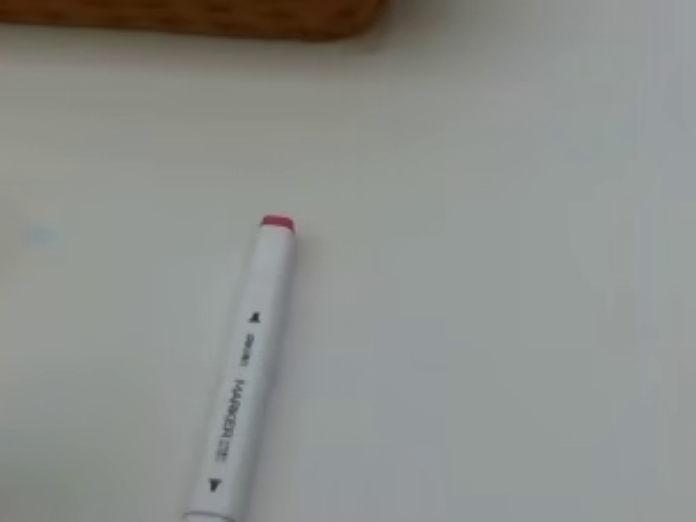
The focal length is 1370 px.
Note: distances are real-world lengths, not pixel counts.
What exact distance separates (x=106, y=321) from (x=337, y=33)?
0.522ft

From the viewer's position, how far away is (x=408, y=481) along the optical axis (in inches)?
16.89

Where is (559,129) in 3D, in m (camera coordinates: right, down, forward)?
(0.080, -0.050, 0.522)

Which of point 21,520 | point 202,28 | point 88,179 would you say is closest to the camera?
point 21,520

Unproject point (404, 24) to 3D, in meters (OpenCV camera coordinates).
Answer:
(0.023, -0.097, 0.560)

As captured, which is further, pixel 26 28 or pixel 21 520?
pixel 26 28

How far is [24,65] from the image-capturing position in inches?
21.40

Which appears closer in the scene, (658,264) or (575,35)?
(658,264)

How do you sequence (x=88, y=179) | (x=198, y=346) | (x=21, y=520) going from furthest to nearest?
(x=88, y=179)
(x=198, y=346)
(x=21, y=520)

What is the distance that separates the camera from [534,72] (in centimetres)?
54.2

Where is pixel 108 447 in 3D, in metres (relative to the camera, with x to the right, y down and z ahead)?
(-0.075, 0.058, 0.435)

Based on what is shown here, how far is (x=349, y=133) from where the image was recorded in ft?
1.710

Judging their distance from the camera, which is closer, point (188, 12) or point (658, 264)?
point (658, 264)

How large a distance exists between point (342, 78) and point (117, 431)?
0.176 m

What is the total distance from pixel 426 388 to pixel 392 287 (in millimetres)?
42

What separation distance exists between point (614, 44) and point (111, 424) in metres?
0.254

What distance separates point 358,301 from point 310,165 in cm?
6.5

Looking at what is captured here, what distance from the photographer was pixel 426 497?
0.426 m

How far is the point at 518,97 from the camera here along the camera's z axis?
21.01 inches

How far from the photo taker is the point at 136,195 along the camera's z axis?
50.1 centimetres

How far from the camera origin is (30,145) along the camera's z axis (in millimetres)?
516

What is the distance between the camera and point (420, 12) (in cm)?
56.4

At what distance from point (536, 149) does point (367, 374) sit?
119mm
